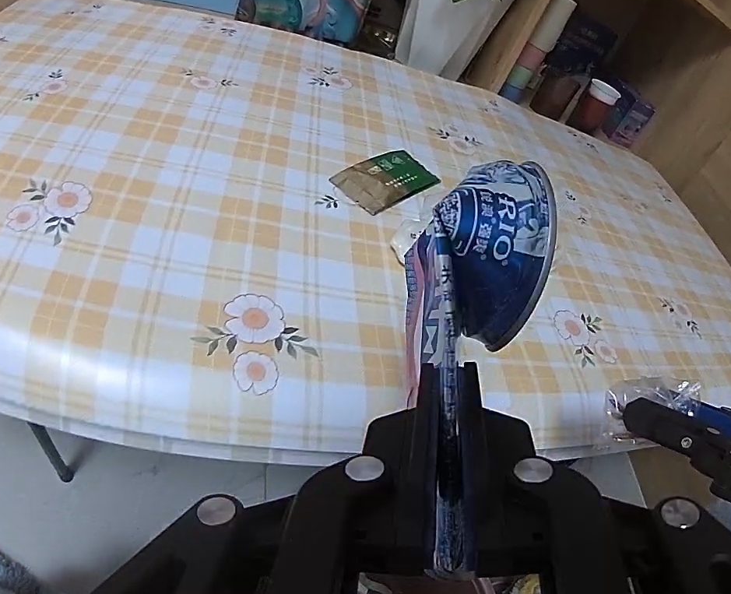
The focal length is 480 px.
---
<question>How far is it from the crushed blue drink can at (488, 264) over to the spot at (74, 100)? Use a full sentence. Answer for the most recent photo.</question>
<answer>From the crushed blue drink can at (488, 264) to the spot at (74, 100) it is 43.4 cm.</answer>
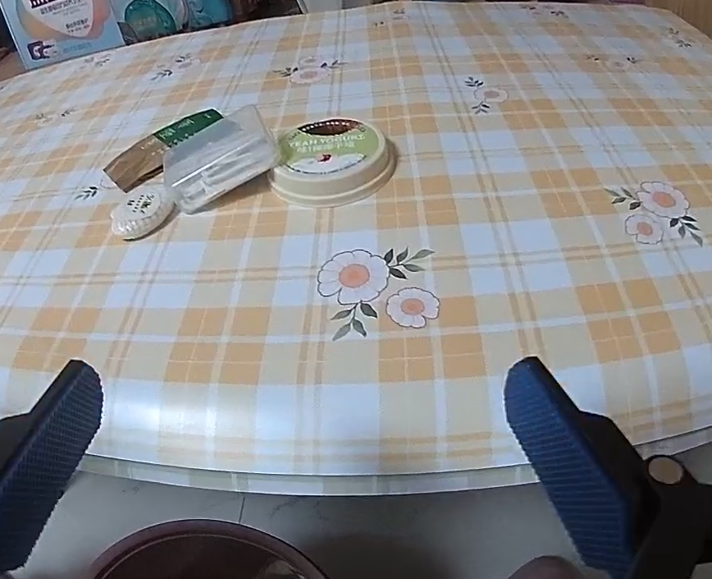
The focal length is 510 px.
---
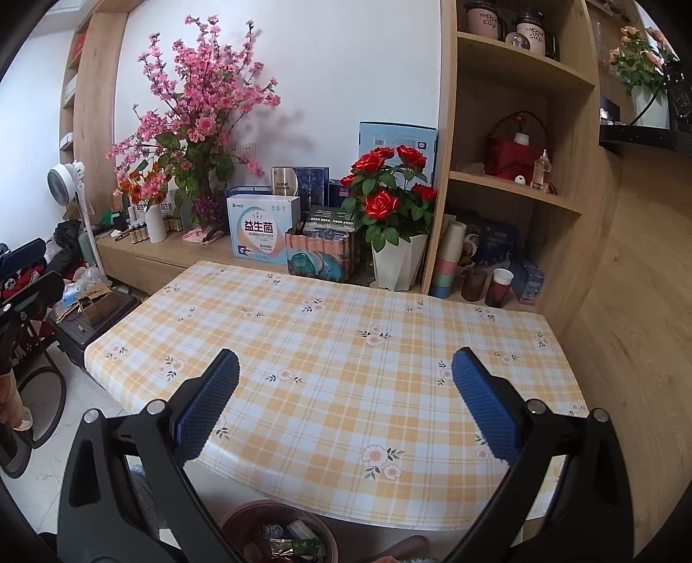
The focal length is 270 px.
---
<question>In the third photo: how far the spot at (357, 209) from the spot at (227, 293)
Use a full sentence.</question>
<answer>The segment joining the spot at (357, 209) and the spot at (227, 293) has a length of 42.9 cm.</answer>
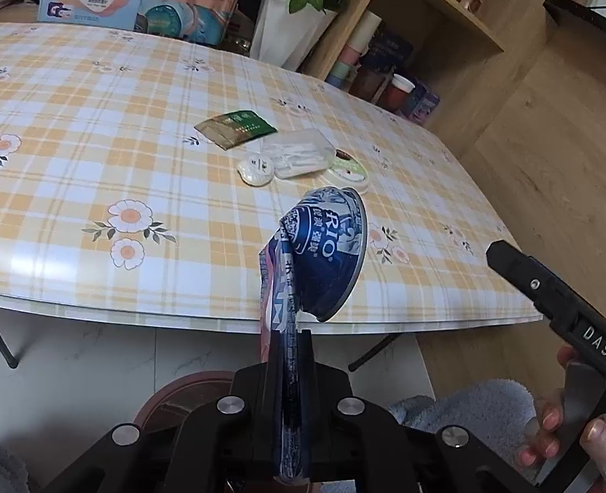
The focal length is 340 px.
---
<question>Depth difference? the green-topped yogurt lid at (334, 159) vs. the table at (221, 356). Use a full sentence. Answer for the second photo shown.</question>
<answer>The camera's distance to the green-topped yogurt lid at (334, 159) is greater than its distance to the table at (221, 356) by 7.5 cm.</answer>
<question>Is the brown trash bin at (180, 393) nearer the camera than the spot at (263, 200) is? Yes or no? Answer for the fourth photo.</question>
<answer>no</answer>
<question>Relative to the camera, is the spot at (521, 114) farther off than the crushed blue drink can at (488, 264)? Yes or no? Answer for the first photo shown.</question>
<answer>yes</answer>
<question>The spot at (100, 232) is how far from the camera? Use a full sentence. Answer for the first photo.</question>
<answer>In camera coordinates, the spot at (100, 232) has a depth of 29.3 cm.</answer>
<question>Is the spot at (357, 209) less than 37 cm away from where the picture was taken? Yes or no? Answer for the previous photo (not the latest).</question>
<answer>no</answer>
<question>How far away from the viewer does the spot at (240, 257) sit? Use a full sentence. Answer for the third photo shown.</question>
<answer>Relative to the camera, the spot at (240, 257) sits at a depth of 97.0 cm.</answer>
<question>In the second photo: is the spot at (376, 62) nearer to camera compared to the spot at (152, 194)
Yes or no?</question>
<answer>no</answer>
